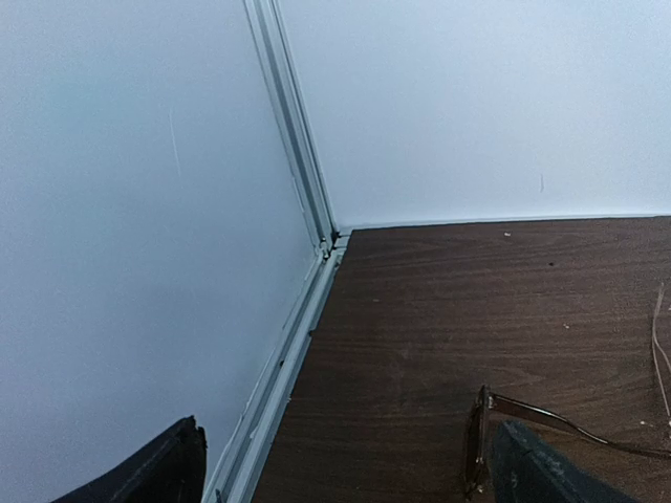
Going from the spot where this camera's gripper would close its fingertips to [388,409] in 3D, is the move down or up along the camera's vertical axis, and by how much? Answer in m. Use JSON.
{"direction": "down", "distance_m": 0.057}

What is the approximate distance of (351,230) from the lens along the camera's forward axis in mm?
514

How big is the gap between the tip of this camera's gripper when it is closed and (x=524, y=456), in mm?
49

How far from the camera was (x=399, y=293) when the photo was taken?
35.2 cm

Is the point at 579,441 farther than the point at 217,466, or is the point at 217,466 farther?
the point at 217,466

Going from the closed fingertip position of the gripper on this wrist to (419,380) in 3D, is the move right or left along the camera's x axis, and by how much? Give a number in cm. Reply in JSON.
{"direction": "right", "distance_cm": 5.8}

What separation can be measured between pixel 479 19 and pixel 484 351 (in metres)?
0.358

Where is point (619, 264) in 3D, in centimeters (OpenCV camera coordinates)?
(29.8, 0.3, 30.5)

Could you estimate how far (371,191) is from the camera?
479 mm

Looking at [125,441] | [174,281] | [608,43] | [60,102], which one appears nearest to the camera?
[60,102]

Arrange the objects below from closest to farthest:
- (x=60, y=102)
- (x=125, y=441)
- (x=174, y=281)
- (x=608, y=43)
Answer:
1. (x=60, y=102)
2. (x=125, y=441)
3. (x=174, y=281)
4. (x=608, y=43)

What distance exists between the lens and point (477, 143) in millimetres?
405

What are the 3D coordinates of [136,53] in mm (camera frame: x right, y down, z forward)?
(-151, -152, 196)

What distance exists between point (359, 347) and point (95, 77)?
294 millimetres

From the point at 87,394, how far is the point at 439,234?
15.59 inches

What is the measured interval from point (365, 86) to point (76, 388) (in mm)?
419

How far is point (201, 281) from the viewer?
0.909 ft

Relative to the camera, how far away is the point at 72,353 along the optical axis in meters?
0.154

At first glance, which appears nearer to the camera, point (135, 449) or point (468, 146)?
point (135, 449)

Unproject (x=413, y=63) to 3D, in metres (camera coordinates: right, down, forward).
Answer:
(0.082, -0.236, 0.369)

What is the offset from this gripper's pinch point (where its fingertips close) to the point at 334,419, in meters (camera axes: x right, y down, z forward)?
(-0.009, 0.066, 0.155)

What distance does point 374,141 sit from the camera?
0.438 m

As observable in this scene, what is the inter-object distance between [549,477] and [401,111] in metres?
0.419

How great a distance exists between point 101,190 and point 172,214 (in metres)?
0.069

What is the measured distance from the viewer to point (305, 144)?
1.448ft

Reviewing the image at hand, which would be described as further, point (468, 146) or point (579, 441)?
point (468, 146)

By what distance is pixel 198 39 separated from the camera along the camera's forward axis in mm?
263
